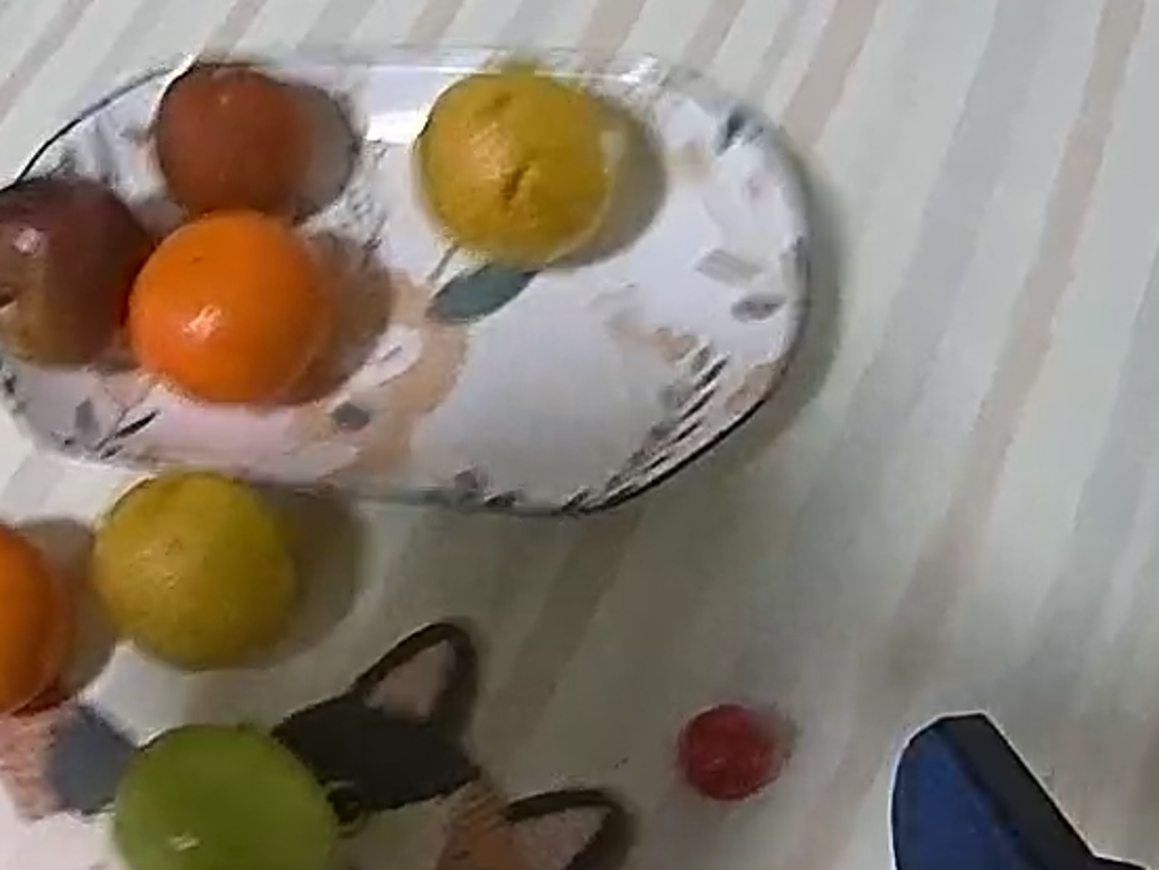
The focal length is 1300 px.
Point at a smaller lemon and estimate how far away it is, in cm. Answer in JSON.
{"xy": [189, 558], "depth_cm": 35.2}
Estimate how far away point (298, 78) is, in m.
0.455
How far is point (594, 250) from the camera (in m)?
0.414
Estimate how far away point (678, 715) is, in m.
0.351
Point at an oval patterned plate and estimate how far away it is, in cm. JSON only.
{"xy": [562, 388], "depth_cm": 39.6}
